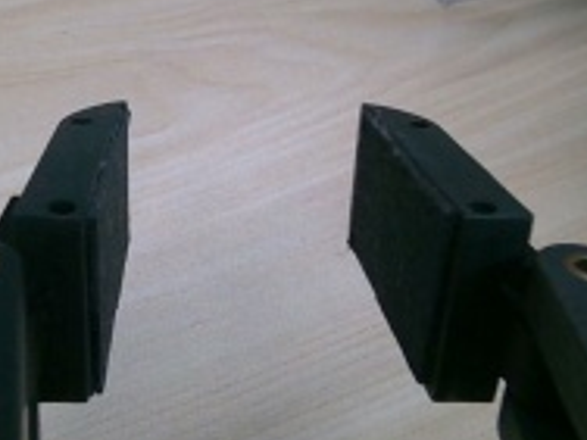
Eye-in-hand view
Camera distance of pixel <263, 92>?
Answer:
7.9 in, roughly.
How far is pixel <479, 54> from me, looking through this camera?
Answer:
Roughly 8.9 in.
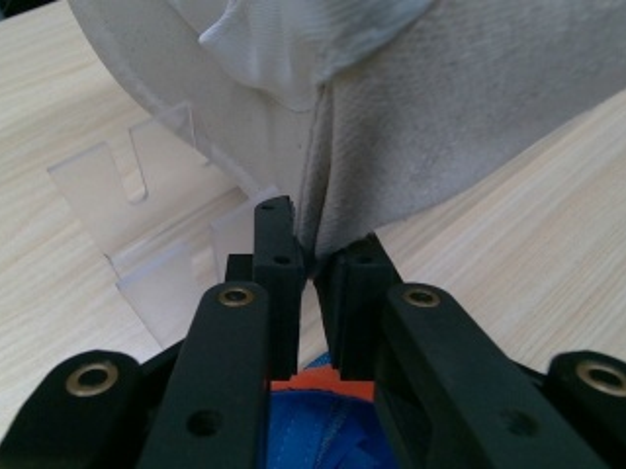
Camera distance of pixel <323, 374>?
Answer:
5.2 in, roughly.
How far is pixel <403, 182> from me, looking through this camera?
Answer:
Roughly 3.7 in.
